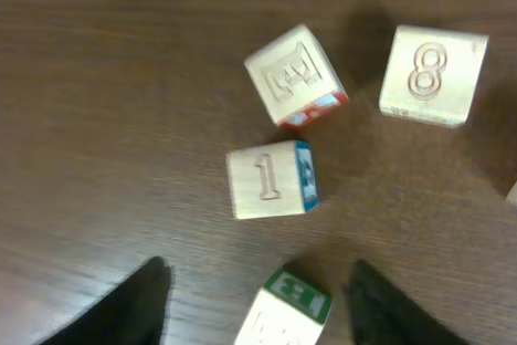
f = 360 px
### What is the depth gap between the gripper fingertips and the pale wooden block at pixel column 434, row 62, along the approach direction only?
2.3 inches

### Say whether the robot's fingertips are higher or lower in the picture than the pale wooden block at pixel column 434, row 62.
lower

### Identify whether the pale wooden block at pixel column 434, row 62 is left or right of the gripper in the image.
right

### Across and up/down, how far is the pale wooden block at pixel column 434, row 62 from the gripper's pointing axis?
right: 2.5 inches, then up: 1.8 inches

